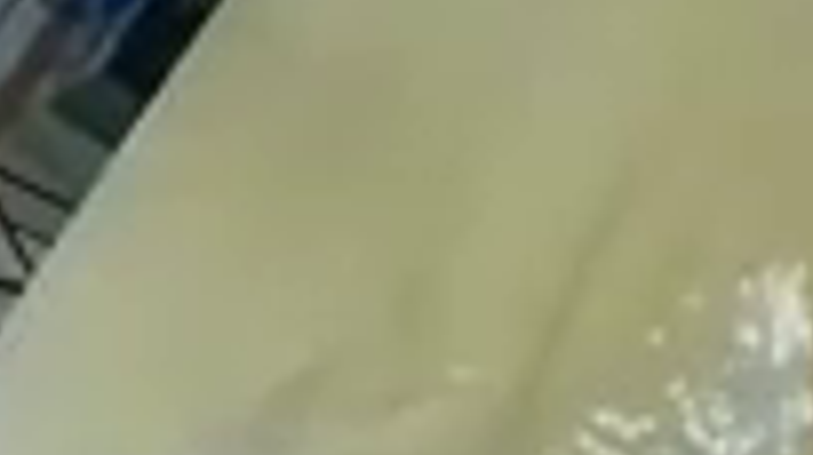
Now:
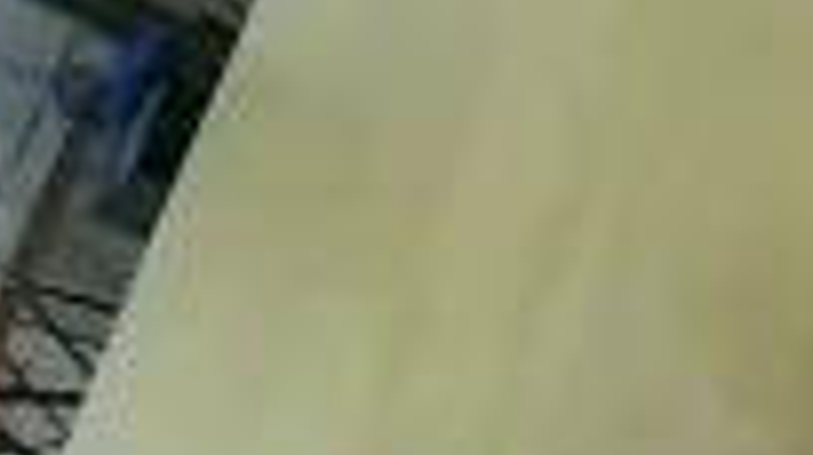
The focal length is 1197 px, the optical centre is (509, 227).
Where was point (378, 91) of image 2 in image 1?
[409, 36]
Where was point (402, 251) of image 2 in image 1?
[414, 204]
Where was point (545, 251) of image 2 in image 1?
[586, 234]
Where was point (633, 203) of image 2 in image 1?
[697, 202]
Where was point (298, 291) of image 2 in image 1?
[287, 224]
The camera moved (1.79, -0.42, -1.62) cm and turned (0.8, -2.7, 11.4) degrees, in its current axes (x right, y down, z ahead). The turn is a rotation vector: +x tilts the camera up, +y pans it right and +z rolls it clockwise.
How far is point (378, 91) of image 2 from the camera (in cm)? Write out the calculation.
In image 1: (409, 36)
Lens distortion: small
With the camera's turn undone = (409, 36) rotated by (-0.8, 2.7, -11.4) degrees = (432, 71)
Disparity in x = 432 - 378 = 54 px
Pixels from centre = 432 - 509 = -77 px
Depth = (focal length · move right - pixels from centre · move ahead) / disparity = (1197 · 1.79 - (-77) · (-1.62)) / 54 = (2142.63 - 124.74) / 54 = 2017.89 / 54 = 37.4 cm
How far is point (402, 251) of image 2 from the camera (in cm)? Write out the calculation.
In image 1: (414, 204)
Lens distortion: small
With the camera's turn undone = (414, 204) rotated by (-0.8, 2.7, -11.4) degrees = (469, 234)
Disparity in x = 469 - 402 = 67 px
Pixels from centre = 469 - 509 = -40 px
Depth = (focal length · move right - pixels from centre · move ahead) / disparity = (1197 · 1.79 - (-40) · (-1.62)) / 67 = (2142.63 - 64.8) / 67 = 2077.83 / 67 = 31.0 cm
